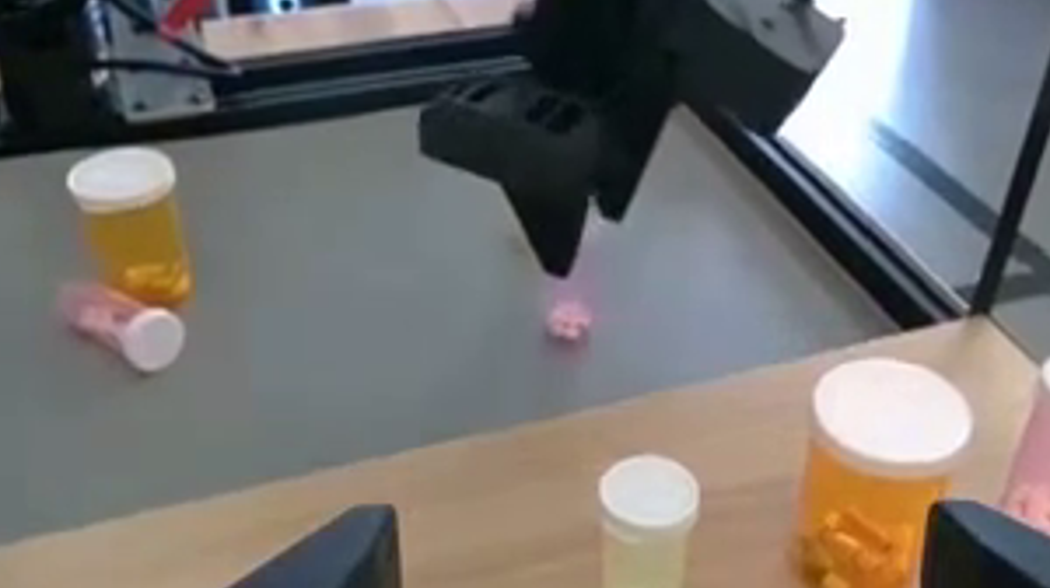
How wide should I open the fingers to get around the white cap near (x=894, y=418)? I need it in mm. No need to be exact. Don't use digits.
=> Forty-four millimetres
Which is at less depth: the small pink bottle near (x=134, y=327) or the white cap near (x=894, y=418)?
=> The white cap
